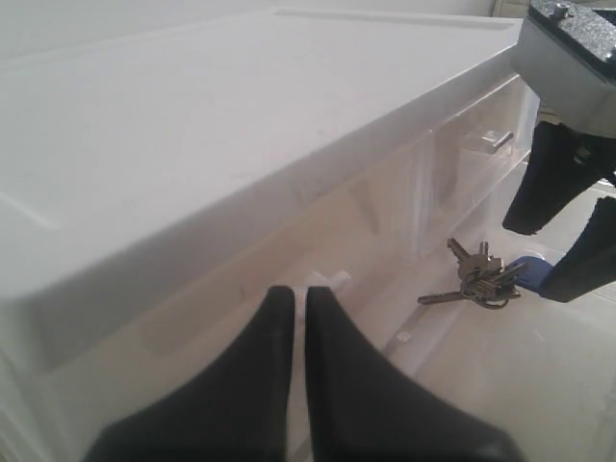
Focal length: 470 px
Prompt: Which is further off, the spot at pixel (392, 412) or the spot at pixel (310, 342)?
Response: the spot at pixel (310, 342)

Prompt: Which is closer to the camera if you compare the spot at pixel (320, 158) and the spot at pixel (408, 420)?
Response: the spot at pixel (408, 420)

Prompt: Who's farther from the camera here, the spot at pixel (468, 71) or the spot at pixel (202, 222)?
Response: the spot at pixel (468, 71)

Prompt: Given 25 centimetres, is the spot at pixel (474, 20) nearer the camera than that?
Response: no

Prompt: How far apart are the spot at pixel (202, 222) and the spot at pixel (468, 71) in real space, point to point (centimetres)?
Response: about 15.8 centimetres

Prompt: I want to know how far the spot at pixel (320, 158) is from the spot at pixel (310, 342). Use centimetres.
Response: about 7.6 centimetres

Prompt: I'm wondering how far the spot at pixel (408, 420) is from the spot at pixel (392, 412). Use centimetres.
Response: about 0.3 centimetres

